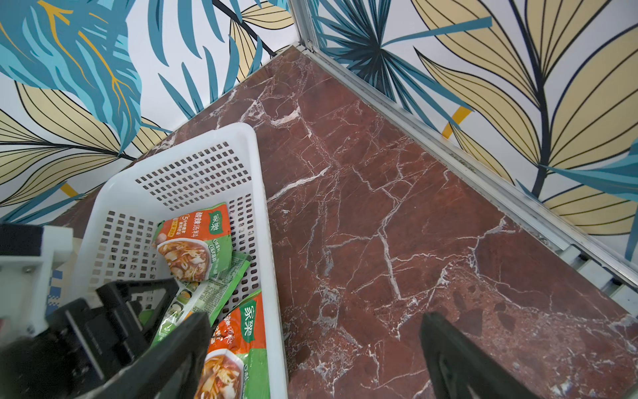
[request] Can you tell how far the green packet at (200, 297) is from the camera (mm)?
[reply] 322
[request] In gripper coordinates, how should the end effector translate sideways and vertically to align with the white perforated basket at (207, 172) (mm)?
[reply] left: 175; down: 42
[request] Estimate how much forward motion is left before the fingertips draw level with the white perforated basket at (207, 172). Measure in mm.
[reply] 276
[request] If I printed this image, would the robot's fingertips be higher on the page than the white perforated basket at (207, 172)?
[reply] no
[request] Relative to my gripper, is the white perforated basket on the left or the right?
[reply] left
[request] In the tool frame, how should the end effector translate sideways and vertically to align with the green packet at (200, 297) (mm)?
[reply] left: 164; down: 177
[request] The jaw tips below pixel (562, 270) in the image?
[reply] yes
